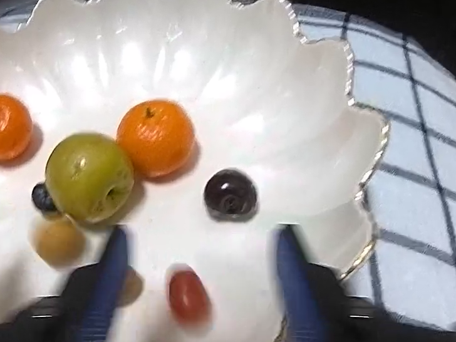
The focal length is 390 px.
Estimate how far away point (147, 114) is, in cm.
21.7
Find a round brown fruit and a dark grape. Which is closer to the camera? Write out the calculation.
Round brown fruit: at (57, 240), depth ≈ 17.8 cm
Dark grape: at (229, 192), depth ≈ 19.9 cm
Depths: 17.8 < 19.9
Answer: round brown fruit
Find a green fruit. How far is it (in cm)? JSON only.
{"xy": [88, 177], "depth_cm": 18.4}
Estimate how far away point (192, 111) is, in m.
0.274
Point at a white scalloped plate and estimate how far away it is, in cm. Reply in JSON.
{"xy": [133, 49], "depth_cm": 29.3}
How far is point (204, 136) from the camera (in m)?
0.257
